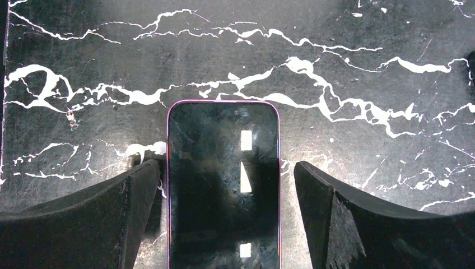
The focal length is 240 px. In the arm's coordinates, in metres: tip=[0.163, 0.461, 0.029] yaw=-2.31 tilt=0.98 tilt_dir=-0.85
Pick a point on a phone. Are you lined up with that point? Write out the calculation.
Phone: pixel (223, 151)
Spot straight below the gripper: (223, 165)
Offset right in the image ≈ 0.000 m
Offset up in the image ≈ 0.009 m
Image right, in the arm's axes = (cos(yaw), sin(yaw)) = (cos(-2.31), sin(-2.31)) = (-0.674, -0.739)
Image up, in the arm's axes = (-sin(yaw), cos(yaw)) = (0.739, -0.674)
Move = offset right * image right + offset up * image up = 0.000 * (-0.674, -0.739) + 0.009 * (0.739, -0.674) = (0.007, -0.006) m
Goal = tip + move = (0.163, 0.461) + (0.007, -0.006) = (0.170, 0.455) m
Length of the move = sqrt(0.007^2 + (-0.006)^2) = 0.009 m
Lined up (within 0.02 m)? 0.009 < 0.02, so yes
